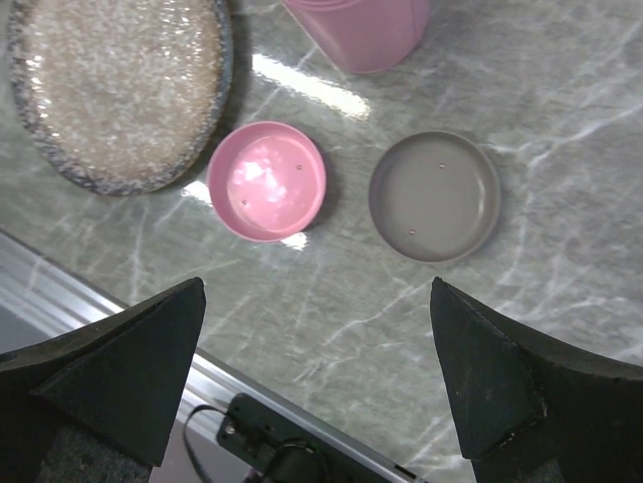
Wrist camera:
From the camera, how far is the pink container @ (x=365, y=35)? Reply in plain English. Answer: 272mm or so.
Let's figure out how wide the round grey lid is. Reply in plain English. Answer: Around 110mm across.
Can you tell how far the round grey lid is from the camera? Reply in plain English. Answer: 357mm from the camera.
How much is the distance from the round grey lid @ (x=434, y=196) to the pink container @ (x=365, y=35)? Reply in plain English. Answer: They're about 151mm apart.
